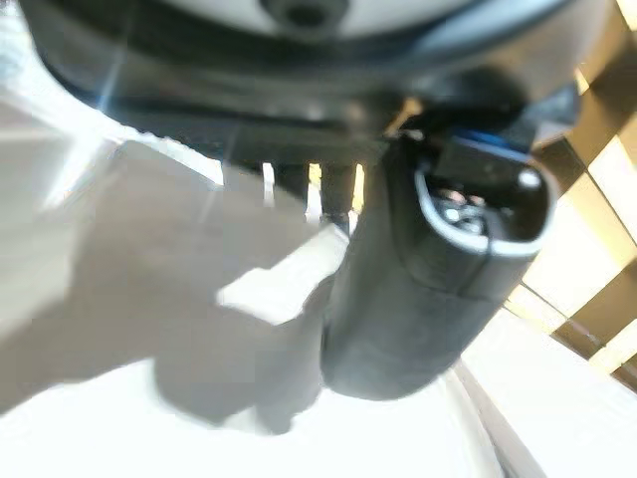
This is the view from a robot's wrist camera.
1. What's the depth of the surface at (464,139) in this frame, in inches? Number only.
2.0
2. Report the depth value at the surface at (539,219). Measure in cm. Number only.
4.9
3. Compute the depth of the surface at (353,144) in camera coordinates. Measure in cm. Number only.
6.8
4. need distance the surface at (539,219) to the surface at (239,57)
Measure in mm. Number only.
53
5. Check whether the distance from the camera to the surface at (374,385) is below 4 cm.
No
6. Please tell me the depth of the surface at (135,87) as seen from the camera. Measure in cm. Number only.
5.2
